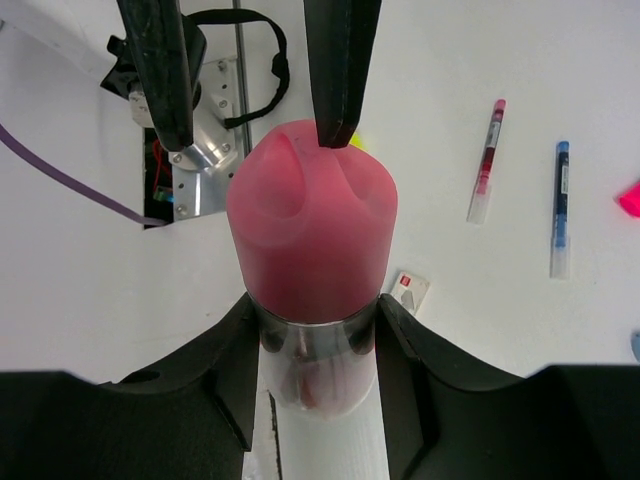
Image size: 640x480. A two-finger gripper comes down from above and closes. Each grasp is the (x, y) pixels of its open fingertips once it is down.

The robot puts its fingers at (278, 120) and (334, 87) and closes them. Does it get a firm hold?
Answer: No

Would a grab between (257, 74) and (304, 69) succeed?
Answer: Yes

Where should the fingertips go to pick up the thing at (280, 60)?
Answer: [[264, 68], [297, 63]]

